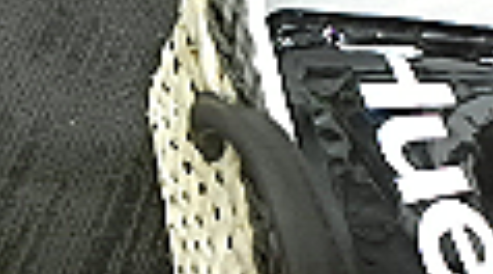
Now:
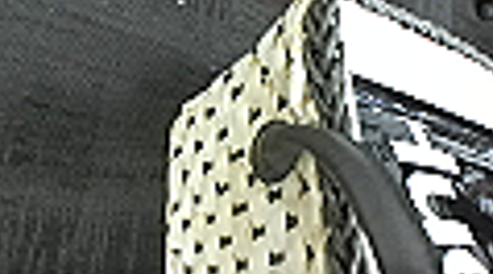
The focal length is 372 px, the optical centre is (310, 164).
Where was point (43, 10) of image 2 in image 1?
out of view
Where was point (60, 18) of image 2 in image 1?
out of view
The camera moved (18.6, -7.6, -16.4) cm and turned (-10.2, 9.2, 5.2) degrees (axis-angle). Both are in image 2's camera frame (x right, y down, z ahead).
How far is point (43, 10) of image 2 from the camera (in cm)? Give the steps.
Same point in image 1: out of view, so can't triangulate
Estimated depth ≈ 45.0 cm
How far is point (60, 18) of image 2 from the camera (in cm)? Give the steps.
Same point in image 1: out of view, so can't triangulate
Estimated depth ≈ 45.9 cm
